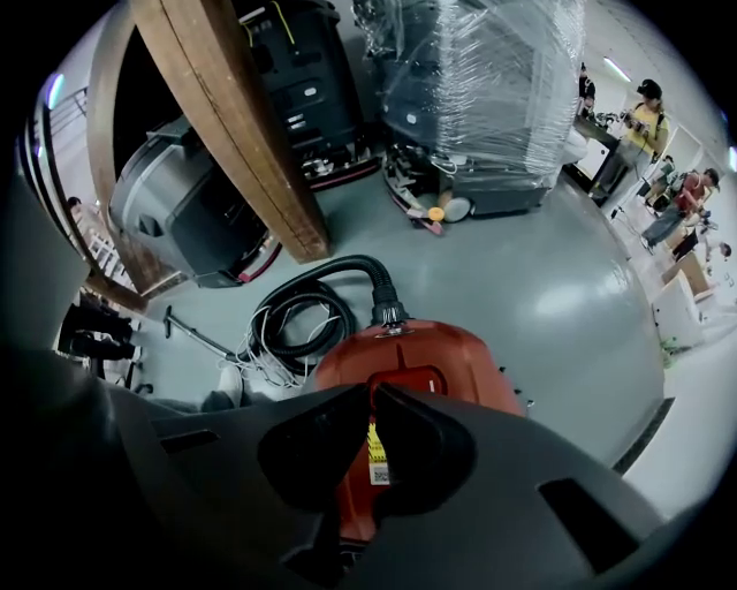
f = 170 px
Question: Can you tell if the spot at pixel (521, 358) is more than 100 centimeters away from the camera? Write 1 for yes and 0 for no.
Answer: 0

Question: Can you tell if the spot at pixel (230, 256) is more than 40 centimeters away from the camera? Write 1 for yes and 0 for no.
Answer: 1

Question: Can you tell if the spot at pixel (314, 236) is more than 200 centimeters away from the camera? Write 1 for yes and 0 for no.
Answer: 0

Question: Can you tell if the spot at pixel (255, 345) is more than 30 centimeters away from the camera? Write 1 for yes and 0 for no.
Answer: 1

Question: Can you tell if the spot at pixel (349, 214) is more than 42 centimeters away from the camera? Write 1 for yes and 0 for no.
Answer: 1

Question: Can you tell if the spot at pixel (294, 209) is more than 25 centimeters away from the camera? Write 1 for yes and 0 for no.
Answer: 1

